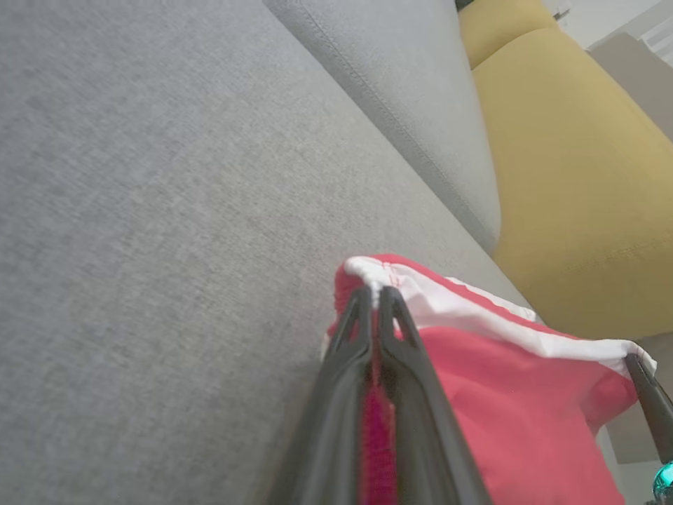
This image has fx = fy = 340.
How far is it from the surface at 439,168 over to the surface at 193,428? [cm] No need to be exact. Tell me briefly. It comes to 49 centimeters.
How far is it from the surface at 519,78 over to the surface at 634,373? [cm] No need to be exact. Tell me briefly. It comes to 108 centimeters.
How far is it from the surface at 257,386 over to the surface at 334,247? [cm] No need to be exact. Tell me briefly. It comes to 8 centimeters.
